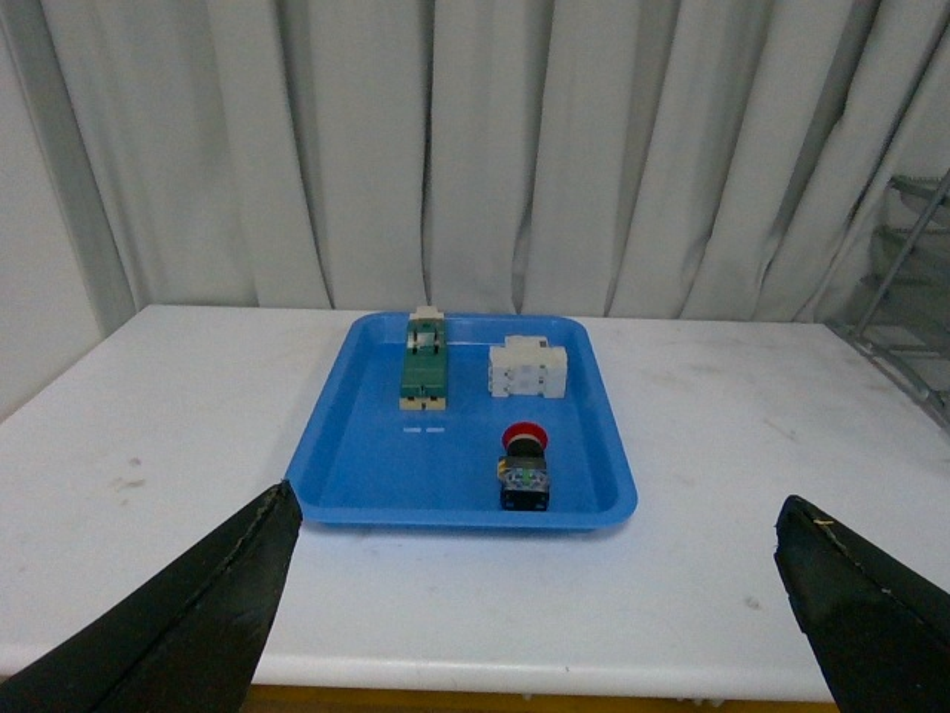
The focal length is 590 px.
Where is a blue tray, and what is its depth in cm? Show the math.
Location: (374, 464)
Opposite edges: (310, 418), (614, 424)
Apparent size = sqrt((614 - 310)^2 + (424 - 418)^2) = 304 px
Physical size: about 26.1 cm
Depth = focal length * physical size / apparent size = 590 * 26.1 / 304 = 50.7 cm
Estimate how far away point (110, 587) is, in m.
0.395
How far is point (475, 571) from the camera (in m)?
0.412
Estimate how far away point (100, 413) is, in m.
0.562
